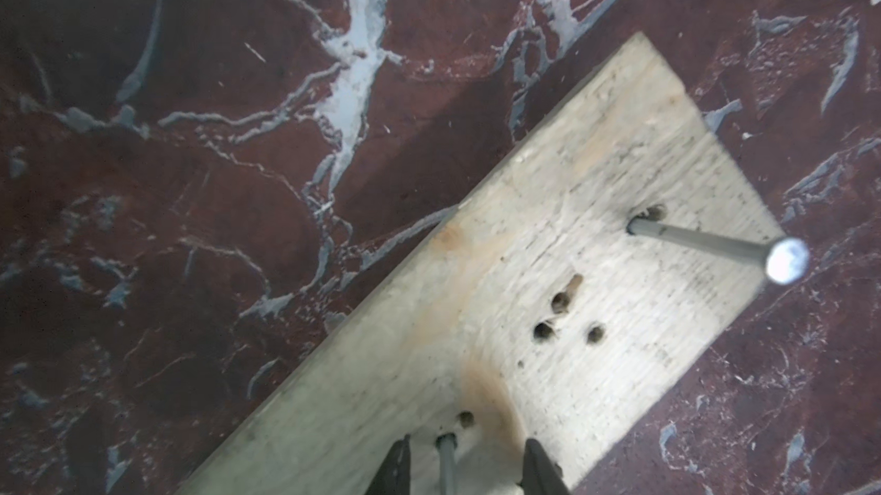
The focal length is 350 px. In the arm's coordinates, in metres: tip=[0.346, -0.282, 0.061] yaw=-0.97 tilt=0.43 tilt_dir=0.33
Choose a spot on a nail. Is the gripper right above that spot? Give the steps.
Nail: at (447, 486)
Spot straight below the gripper: (463, 444)
Offset right in the picture ≈ -0.005 m
Offset up in the picture ≈ -0.006 m
Picture right, in the arm's axes = (cos(yaw), sin(yaw)) = (cos(-0.97), sin(-0.97)) = (0.565, -0.825)
Picture up, in the arm's axes = (-sin(yaw), cos(yaw)) = (0.825, 0.565)
Move = offset right × picture right + offset up × picture up = -0.005 × (0.565, -0.825) + (-0.006) × (0.825, 0.565) = (-0.008, 0.001) m
New position = tip + move = (0.346, -0.282) + (-0.008, 0.001) = (0.338, -0.281) m
Length of the move = √((-0.008)² + 0.001²) = 0.008 m
Lined up (within 0.02 m)? 0.008 < 0.02, so yes
